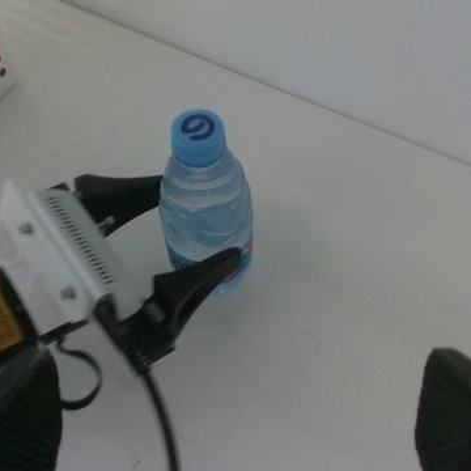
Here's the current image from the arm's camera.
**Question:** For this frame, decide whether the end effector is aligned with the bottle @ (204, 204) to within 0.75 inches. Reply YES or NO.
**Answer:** NO

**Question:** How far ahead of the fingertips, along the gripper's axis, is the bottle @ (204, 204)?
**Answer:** 24.2 centimeters

